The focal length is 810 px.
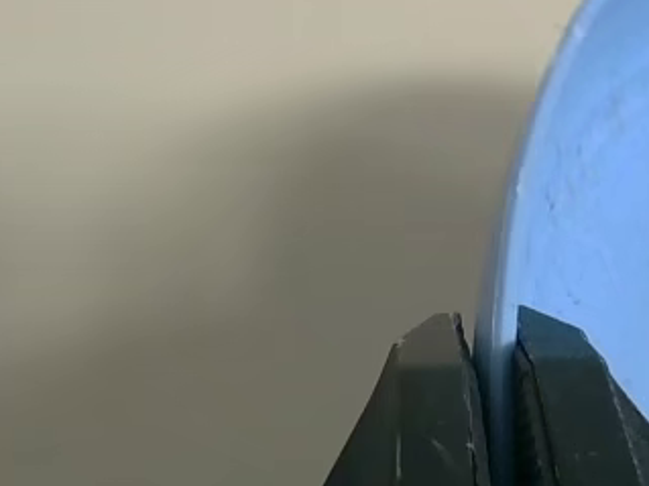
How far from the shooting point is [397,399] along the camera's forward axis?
0.244ft

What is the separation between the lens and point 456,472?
0.219 feet

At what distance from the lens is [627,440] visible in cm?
6.8

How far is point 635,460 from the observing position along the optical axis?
0.218ft

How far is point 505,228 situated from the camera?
90 millimetres

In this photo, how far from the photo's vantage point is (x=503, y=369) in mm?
82

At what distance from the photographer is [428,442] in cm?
7.0

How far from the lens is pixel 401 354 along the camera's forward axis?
0.08 metres

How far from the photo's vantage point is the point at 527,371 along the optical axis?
76 mm
